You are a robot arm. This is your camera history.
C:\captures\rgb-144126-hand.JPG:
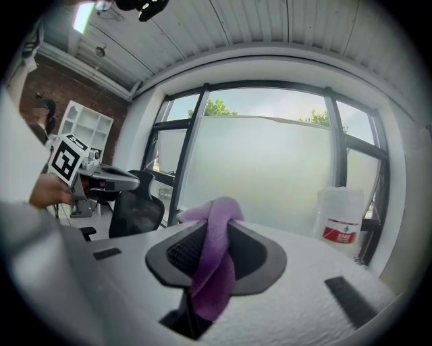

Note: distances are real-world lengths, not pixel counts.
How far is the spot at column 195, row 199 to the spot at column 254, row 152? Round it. 86 centimetres
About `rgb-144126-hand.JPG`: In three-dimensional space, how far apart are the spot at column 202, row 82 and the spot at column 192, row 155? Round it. 116 centimetres
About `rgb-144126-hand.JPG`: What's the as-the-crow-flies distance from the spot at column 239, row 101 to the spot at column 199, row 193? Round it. 128 centimetres
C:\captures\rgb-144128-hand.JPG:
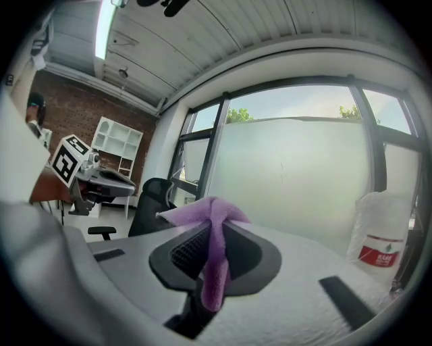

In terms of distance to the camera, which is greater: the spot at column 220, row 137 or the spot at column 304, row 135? the spot at column 220, row 137
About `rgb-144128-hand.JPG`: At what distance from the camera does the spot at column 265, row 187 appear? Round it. 87 centimetres
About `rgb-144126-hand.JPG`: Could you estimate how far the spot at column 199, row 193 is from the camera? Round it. 119 centimetres
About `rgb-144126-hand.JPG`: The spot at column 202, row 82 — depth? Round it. 126 centimetres
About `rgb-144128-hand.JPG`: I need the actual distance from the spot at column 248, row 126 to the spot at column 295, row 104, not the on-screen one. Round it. 59 centimetres
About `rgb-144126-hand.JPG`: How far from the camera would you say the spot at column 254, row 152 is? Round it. 101 centimetres
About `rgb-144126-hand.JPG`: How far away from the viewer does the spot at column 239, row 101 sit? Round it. 117 centimetres
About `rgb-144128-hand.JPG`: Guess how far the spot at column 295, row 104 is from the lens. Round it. 81 centimetres
